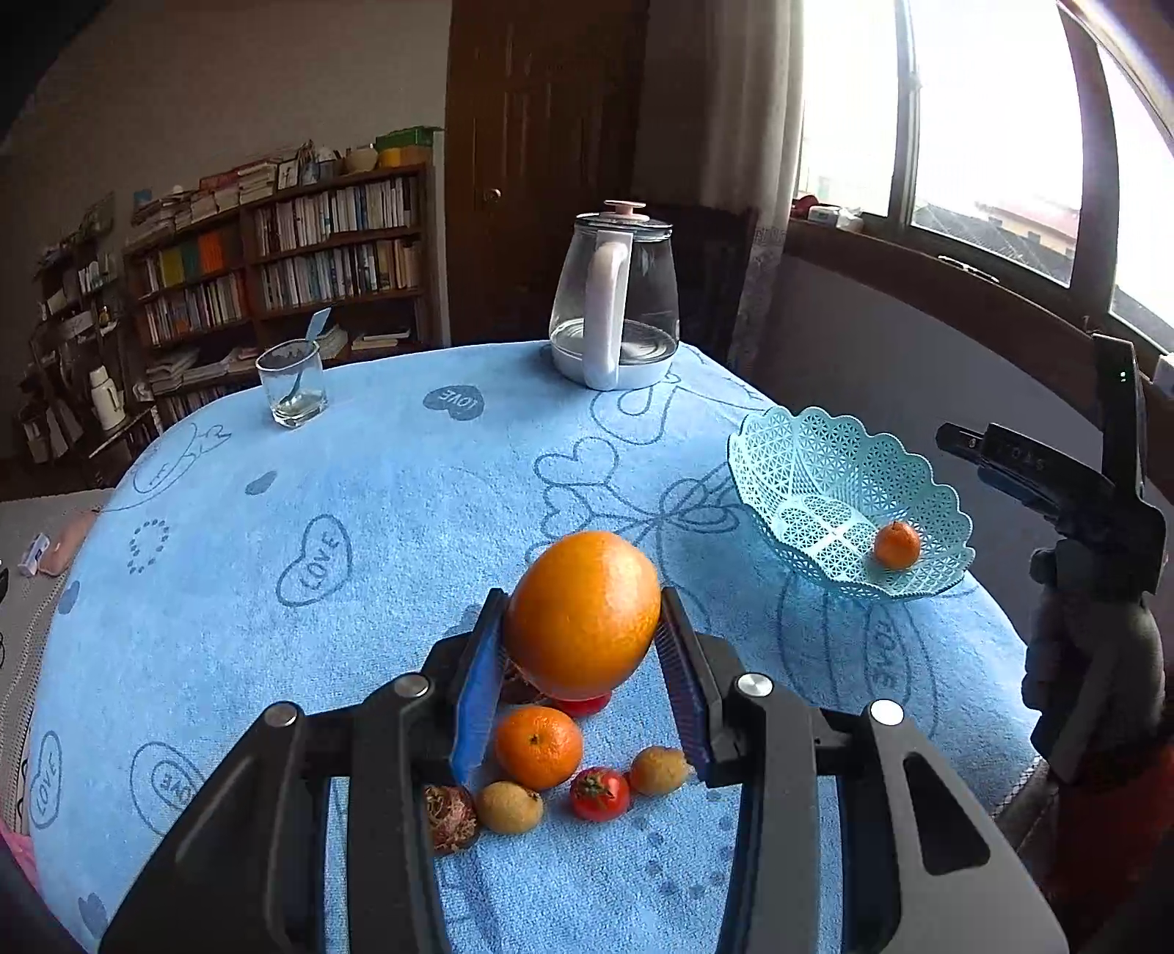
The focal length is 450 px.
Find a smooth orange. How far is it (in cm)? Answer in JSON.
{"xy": [585, 610], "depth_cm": 9.7}
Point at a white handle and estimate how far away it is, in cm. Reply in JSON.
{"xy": [605, 299], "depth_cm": 38.6}
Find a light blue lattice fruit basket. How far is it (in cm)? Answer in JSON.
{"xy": [821, 481], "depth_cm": 36.8}
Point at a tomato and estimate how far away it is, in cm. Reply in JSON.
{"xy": [601, 796], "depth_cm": 15.6}
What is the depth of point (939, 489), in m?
0.30
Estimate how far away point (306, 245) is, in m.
1.42
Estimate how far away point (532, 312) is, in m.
1.98
